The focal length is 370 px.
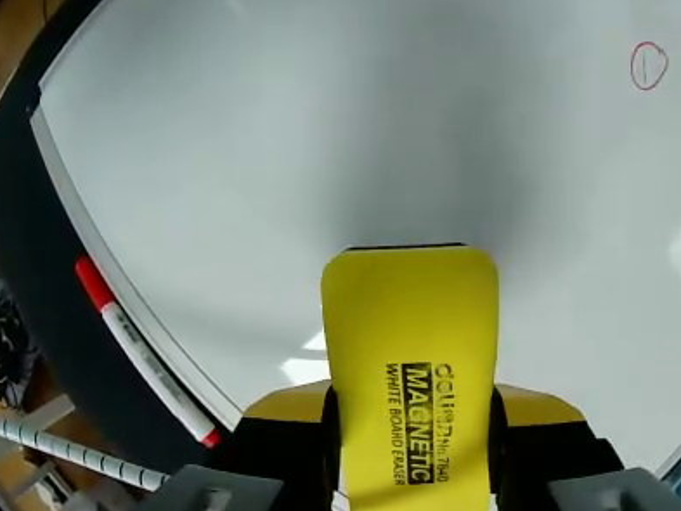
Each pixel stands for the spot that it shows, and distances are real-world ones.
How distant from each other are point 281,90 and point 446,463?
0.598 feet

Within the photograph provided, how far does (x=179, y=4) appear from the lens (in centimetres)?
18.3

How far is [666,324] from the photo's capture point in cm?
16.3

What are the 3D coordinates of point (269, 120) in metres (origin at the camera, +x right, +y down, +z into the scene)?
(-0.040, -0.070, 0.181)

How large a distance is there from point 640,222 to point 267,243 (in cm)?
21.4

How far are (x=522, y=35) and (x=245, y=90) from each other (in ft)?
0.523

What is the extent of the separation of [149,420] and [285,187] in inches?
7.16

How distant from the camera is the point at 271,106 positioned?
18.1 centimetres

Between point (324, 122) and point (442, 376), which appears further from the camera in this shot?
point (324, 122)

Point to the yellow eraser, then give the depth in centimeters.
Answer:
(409, 378), 9.0 centimeters

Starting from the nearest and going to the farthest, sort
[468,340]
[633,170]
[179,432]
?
1. [468,340]
2. [633,170]
3. [179,432]

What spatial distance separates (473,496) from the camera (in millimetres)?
89

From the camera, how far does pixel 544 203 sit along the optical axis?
0.552 ft

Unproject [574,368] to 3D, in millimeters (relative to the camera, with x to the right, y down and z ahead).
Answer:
(132, 69, 174)

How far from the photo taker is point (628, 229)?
163mm

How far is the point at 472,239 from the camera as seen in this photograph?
0.573 feet

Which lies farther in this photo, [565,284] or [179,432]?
[179,432]

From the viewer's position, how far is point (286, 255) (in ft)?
0.610
